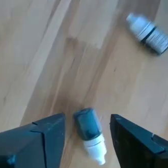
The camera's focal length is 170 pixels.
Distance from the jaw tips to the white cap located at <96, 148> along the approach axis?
18 mm

